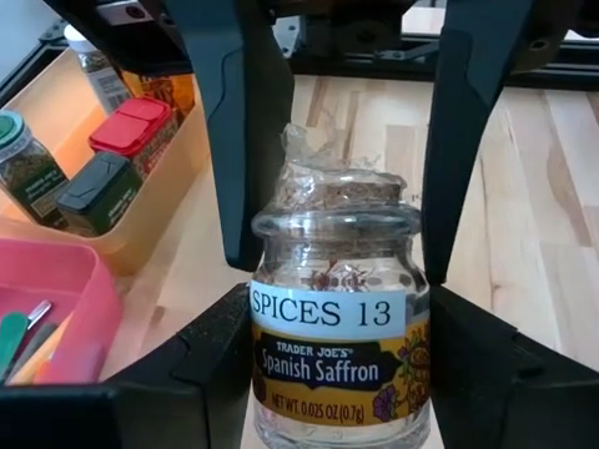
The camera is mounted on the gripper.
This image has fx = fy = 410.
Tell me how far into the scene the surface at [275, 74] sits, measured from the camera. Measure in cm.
12.1 cm, roughly.
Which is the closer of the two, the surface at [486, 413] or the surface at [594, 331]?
the surface at [486, 413]
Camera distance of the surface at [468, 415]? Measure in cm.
Somewhere near 7.2 cm.
